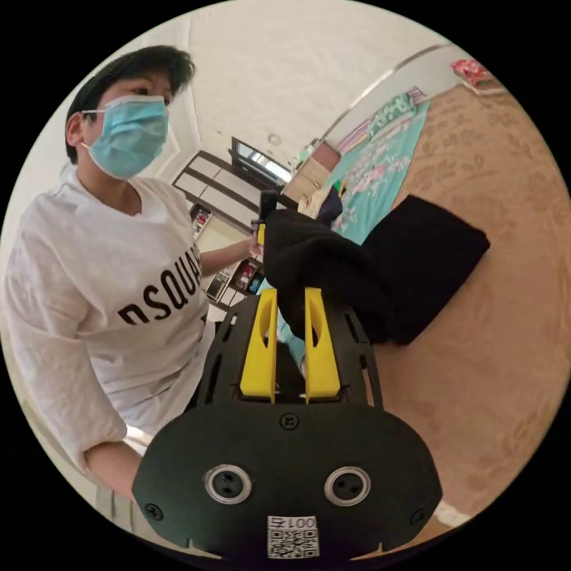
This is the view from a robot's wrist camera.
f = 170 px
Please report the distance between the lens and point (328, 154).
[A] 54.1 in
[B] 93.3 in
[A]

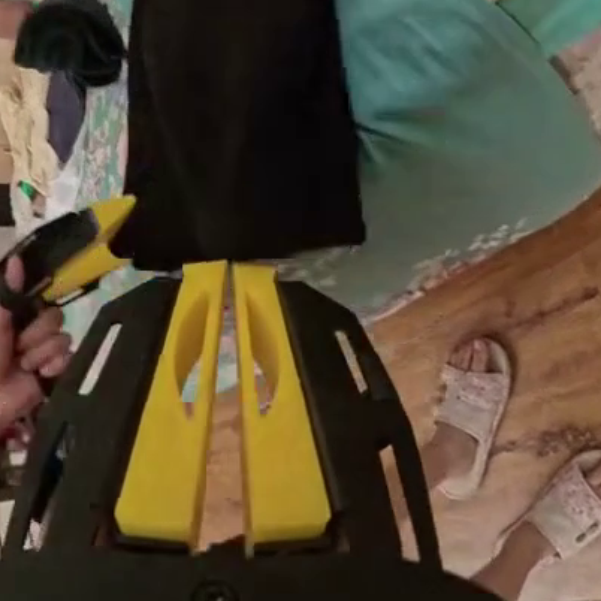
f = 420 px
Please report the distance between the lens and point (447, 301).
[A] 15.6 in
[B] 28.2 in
[B]

